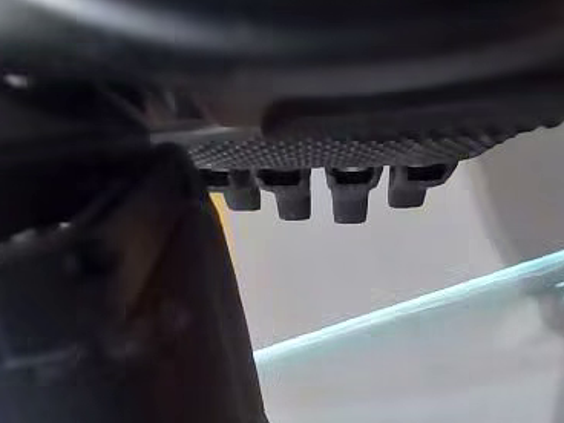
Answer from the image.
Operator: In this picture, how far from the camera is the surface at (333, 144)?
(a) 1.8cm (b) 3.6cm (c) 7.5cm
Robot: (c) 7.5cm
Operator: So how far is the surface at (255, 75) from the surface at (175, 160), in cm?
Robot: 1.9cm
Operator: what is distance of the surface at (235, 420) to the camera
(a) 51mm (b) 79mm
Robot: (b) 79mm
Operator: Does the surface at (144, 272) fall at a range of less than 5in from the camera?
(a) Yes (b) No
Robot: (a) Yes
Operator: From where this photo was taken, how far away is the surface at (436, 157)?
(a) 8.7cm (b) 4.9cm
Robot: (a) 8.7cm
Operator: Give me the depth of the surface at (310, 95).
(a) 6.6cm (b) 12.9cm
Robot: (a) 6.6cm
